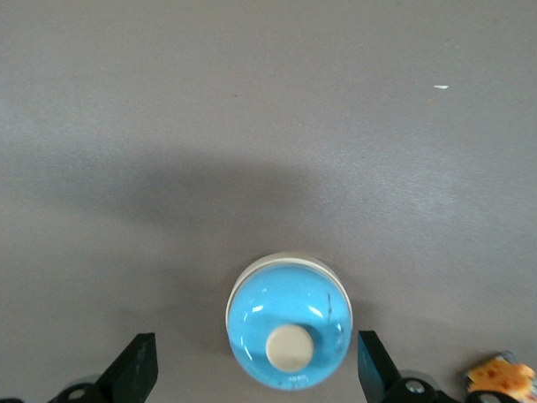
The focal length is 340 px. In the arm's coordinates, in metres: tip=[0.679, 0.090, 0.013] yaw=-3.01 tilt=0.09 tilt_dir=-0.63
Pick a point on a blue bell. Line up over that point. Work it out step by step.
Blue bell: at (288, 320)
Where the gripper would land: (256, 337)
Offset right in the image ≈ 0.016 m
Offset up in the image ≈ 0.015 m
Image right, in the arm's axes = (cos(yaw), sin(yaw)) = (cos(-3.01), sin(-3.01)) = (-0.991, -0.131)
Image up, in the arm's axes = (-sin(yaw), cos(yaw)) = (0.131, -0.991)
Move = offset right × image right + offset up × image up = 0.016 × (-0.991, -0.131) + 0.015 × (0.131, -0.991) = (-0.014, -0.017) m
New position = tip + move = (0.679, 0.090) + (-0.014, -0.017) = (0.665, 0.073) m
Length of the move = √((-0.014)² + (-0.017)²) = 0.022 m
Already lined up (within 0.02 m)? 0.022 ≥ 0.02, so no
